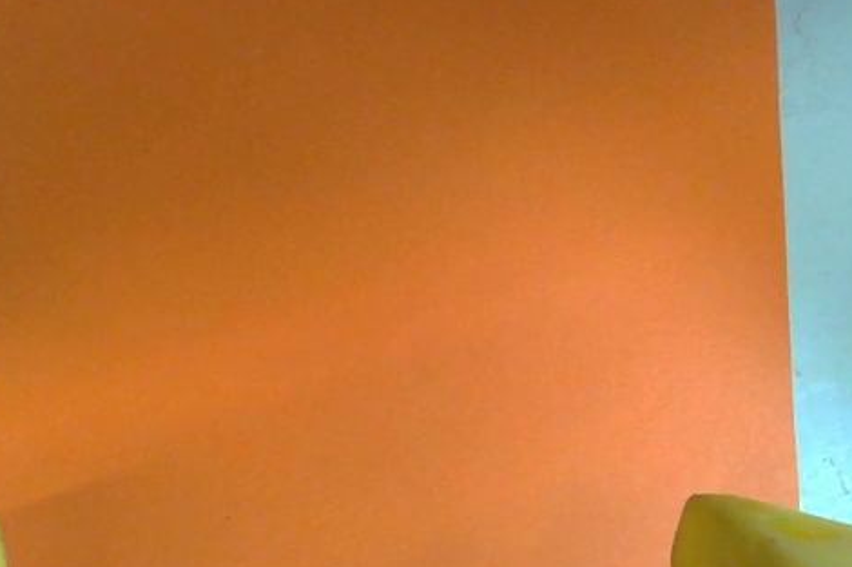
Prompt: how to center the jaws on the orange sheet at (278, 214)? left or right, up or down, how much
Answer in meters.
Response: The planar move that aligns the end effector with the orange sheet at (278, 214) is 0.011 m to the left and 0.024 m up.

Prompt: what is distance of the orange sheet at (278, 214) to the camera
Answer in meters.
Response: From the viewpoint of this photo, the orange sheet at (278, 214) is 0.131 m away.

